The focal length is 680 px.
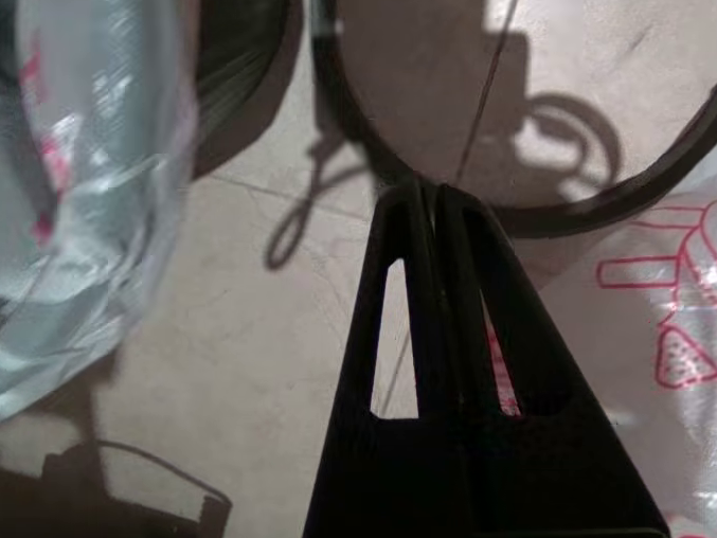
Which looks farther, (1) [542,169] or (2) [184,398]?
(2) [184,398]

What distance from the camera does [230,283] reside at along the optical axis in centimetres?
47.3

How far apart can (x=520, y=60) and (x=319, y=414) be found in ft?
0.935

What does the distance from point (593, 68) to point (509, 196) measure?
0.090 metres

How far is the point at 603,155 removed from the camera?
0.398 metres

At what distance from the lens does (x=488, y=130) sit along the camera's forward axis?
403mm

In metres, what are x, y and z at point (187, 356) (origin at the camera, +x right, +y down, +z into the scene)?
(-0.122, 0.063, 0.500)

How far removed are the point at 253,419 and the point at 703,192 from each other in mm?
343

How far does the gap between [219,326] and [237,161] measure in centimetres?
12.1

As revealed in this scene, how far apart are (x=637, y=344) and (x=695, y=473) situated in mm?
80

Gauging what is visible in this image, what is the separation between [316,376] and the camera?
49.5 cm

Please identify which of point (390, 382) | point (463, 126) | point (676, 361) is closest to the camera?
point (676, 361)

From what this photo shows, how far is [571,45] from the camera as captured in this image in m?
0.375

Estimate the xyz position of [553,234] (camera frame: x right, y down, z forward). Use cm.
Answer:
(12.2, -2.1, 42.2)

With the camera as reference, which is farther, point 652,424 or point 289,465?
point 289,465

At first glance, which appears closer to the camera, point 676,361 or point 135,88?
point 135,88

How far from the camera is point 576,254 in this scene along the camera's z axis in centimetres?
43.8

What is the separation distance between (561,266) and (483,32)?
0.524 ft

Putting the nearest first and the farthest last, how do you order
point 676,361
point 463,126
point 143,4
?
1. point 143,4
2. point 676,361
3. point 463,126

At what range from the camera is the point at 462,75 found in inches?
15.43

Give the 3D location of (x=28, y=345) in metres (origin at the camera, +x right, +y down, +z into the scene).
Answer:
(-0.085, 0.020, 0.180)

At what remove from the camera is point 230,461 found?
532 mm

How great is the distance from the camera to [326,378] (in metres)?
0.495
